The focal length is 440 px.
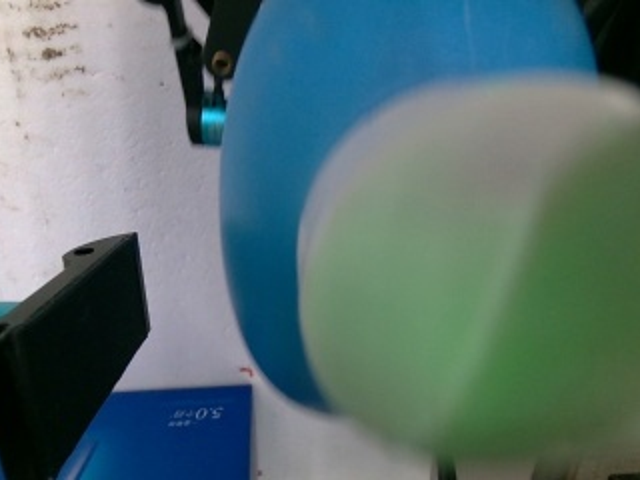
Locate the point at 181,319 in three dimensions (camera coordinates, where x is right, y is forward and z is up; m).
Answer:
(-0.094, 0.291, -0.053)

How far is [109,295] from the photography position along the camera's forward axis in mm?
83

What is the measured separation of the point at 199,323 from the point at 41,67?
7.01 inches

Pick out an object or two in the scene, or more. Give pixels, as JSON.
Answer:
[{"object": "blurred cap", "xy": [507, 271]}]

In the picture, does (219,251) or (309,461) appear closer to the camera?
(219,251)

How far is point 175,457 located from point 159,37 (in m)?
0.24

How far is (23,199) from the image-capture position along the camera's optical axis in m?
0.26

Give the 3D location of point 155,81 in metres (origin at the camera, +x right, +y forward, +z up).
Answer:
(-0.095, 0.246, 0.091)

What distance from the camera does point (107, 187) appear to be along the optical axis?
0.26m

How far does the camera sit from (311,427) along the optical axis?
32.8 cm

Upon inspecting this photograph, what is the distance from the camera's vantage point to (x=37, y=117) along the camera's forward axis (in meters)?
0.24

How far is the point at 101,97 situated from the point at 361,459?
315 mm

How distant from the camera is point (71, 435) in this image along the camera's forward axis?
72mm

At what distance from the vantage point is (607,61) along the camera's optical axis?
1.020ft

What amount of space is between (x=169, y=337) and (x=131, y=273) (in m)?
0.22

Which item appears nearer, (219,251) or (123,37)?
(123,37)

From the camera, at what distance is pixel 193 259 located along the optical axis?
11.00 inches

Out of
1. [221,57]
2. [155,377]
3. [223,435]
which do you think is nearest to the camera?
[221,57]
